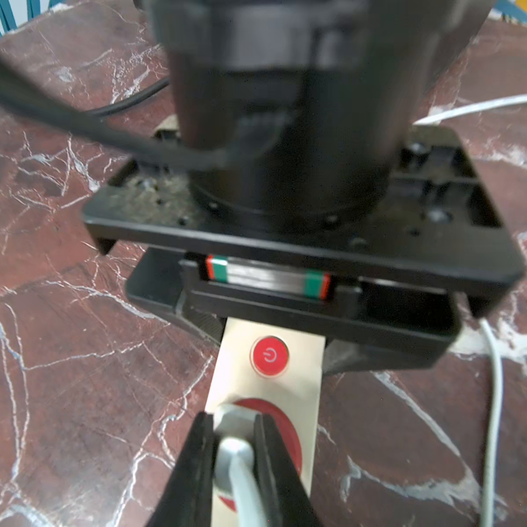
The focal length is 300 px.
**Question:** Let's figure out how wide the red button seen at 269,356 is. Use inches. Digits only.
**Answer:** 0.7

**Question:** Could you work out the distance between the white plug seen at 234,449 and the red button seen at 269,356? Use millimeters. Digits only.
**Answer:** 57

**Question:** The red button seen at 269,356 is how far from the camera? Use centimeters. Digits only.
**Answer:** 13.1

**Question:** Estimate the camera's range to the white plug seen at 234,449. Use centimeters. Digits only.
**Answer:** 7.7

